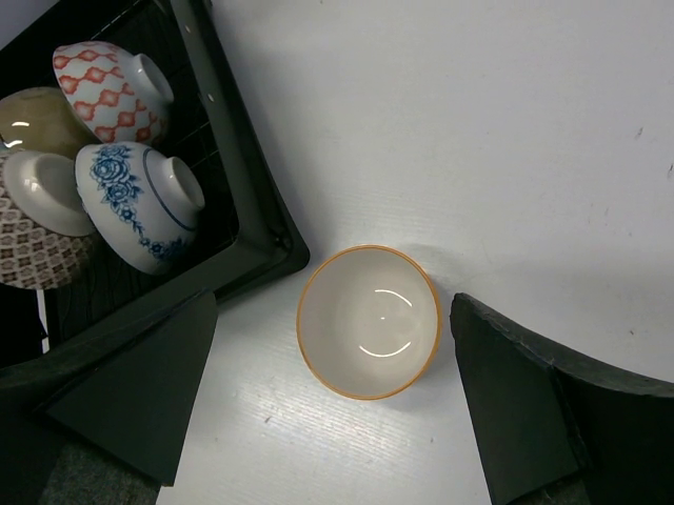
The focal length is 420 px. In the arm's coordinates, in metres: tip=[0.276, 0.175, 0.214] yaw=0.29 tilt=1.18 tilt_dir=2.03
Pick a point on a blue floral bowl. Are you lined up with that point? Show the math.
Blue floral bowl: at (141, 195)
Where the gripper would land if lowered vertically: (438, 336)
Error right in the image ≈ -0.185 m
Error up in the image ≈ 0.097 m
Image right, in the arm's axes = (cos(yaw), sin(yaw)) = (cos(0.29), sin(0.29)) = (0.958, 0.286)
Image up, in the arm's axes = (-sin(yaw), cos(yaw)) = (-0.286, 0.958)
Move = error right * image right + error up * image up = -0.185 * (0.958, 0.286) + 0.097 * (-0.286, 0.958) = (-0.205, 0.040) m
New position = tip + move = (0.276, 0.175) + (-0.205, 0.040) = (0.071, 0.215) m
Distance to move = sqrt((-0.205)^2 + 0.040^2) = 0.209 m
Lined up (within 0.02 m)? 0.209 >= 0.02, so no
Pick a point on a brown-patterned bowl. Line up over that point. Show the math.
Brown-patterned bowl: at (40, 258)
Where the gripper would land if lowered vertically: (438, 336)
Error right in the image ≈ -0.270 m
Error up in the image ≈ 0.054 m
Image right, in the arm's axes = (cos(yaw), sin(yaw)) = (cos(0.29), sin(0.29)) = (0.958, 0.286)
Image up, in the arm's axes = (-sin(yaw), cos(yaw)) = (-0.286, 0.958)
Move = error right * image right + error up * image up = -0.270 * (0.958, 0.286) + 0.054 * (-0.286, 0.958) = (-0.274, -0.025) m
New position = tip + move = (0.276, 0.175) + (-0.274, -0.025) = (0.002, 0.150) m
Distance to move = sqrt((-0.274)^2 + (-0.025)^2) = 0.275 m
Lined up already (within 0.02 m)? 0.275 >= 0.02, so no
